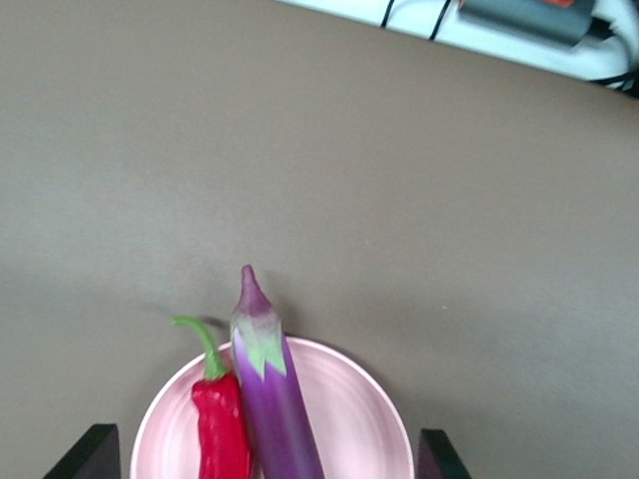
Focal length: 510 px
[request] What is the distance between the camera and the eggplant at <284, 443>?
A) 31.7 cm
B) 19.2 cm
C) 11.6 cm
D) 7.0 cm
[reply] A)
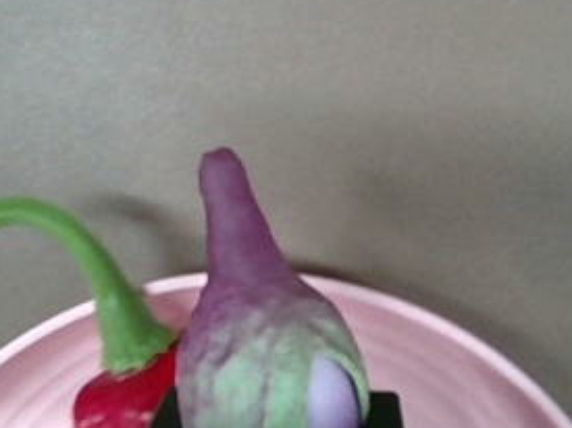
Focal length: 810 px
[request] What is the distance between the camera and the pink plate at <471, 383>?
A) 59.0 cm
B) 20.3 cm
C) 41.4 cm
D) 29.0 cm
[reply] B)
